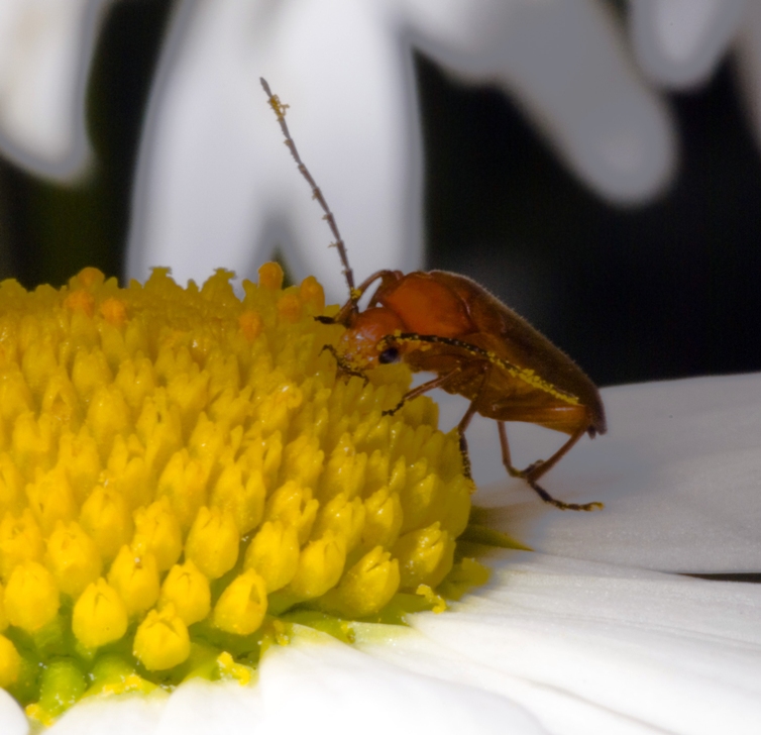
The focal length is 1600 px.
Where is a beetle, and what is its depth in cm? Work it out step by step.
Position in the image: (463, 351)
Edge pixels: (263, 88), (600, 503)
Apparent span = √((600 - 263)² + (503 - 88)²) = 535 px
True span ≈ 1.3 cm
Distance = focal length × true span / apparent span = 1600 × 1.3 / 535 = 3.9 cm
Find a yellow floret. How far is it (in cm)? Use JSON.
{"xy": [213, 542], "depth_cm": 3.2}
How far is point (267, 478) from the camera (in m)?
0.034
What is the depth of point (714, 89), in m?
0.058
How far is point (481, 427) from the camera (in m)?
0.052
